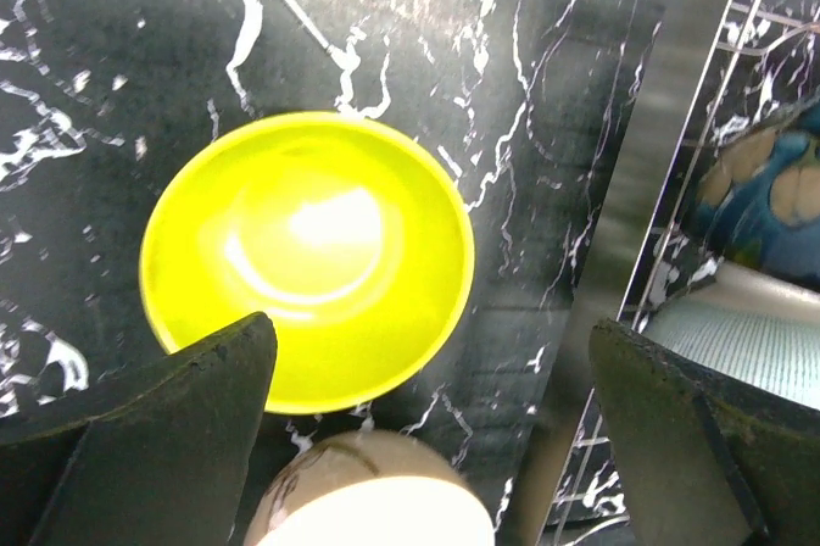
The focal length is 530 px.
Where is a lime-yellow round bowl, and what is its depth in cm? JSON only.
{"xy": [310, 260], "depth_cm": 22.9}
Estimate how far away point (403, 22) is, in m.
0.21
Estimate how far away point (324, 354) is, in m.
0.22
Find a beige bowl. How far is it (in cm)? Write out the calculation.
Pixel: (372, 499)
Edge pixels: (268, 488), (468, 488)
Size in pixels = 468 - 268 = 200 px
Actual size ≈ 8.9 cm
Depth = focal length · actual size / size in pixels = 530 · 8.9 / 200 = 23.6 cm
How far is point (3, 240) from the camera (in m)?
0.20
